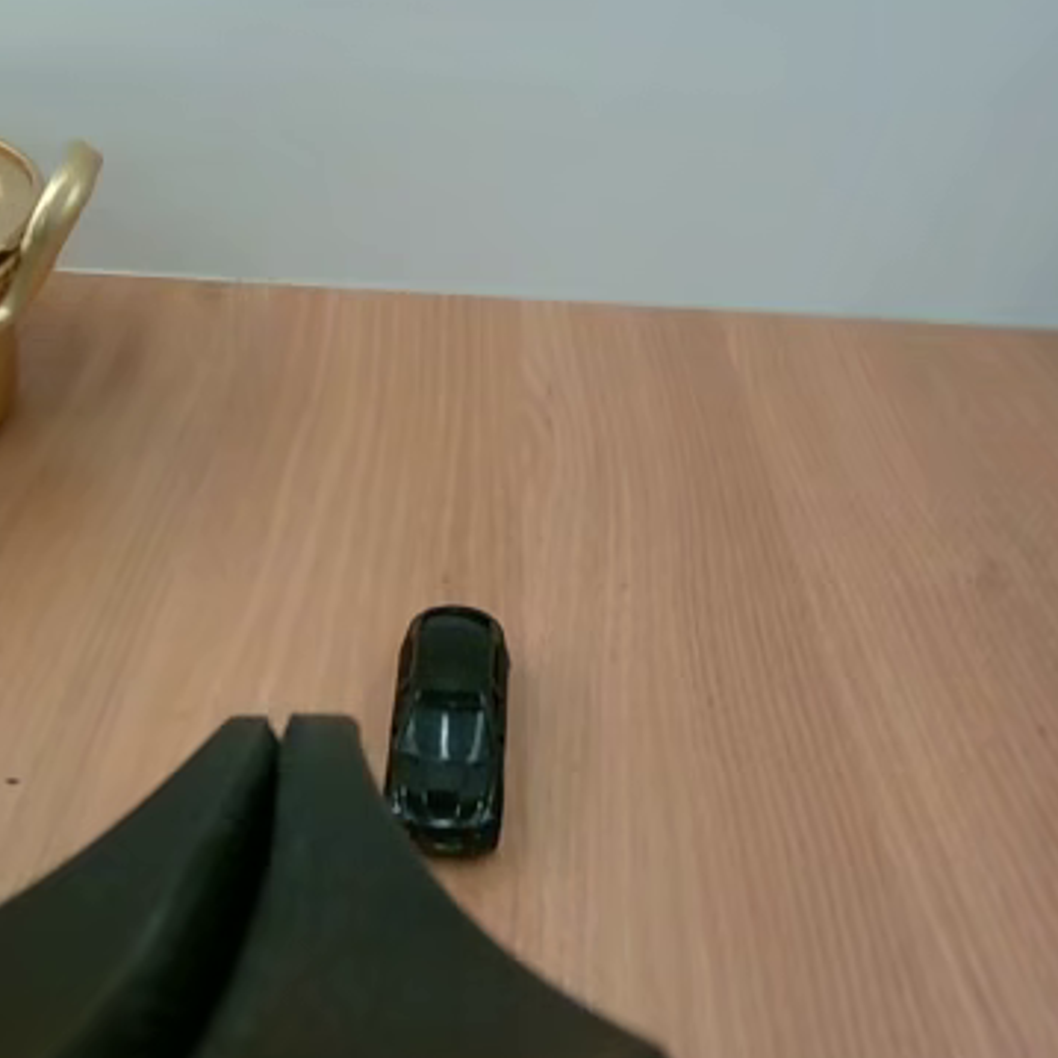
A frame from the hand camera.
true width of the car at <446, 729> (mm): 26
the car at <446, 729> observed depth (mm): 260
